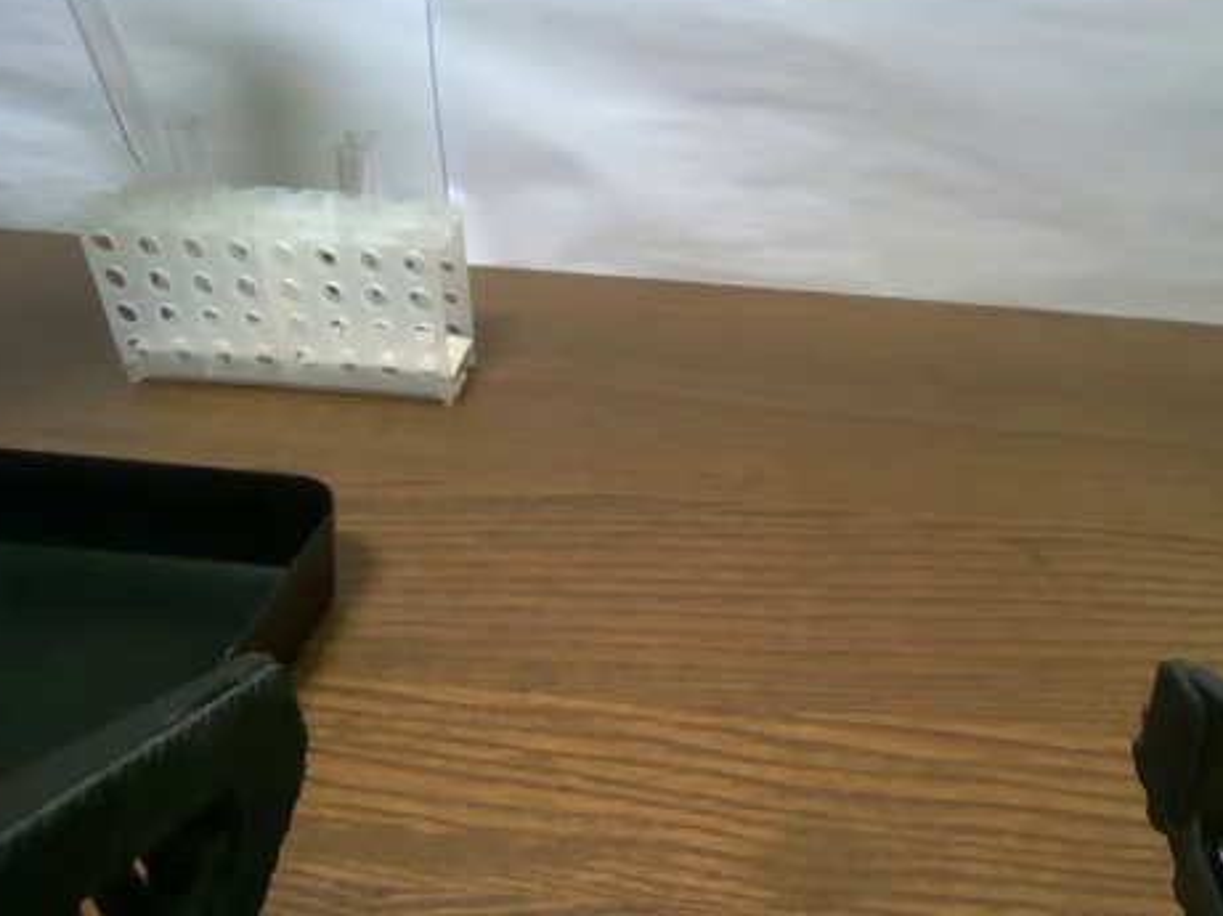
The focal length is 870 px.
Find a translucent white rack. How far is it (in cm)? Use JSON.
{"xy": [271, 288], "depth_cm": 44.2}
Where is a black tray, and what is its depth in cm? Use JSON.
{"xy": [80, 574], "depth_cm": 34.0}
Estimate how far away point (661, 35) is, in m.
0.548
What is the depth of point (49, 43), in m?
0.567
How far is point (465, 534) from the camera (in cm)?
38.1
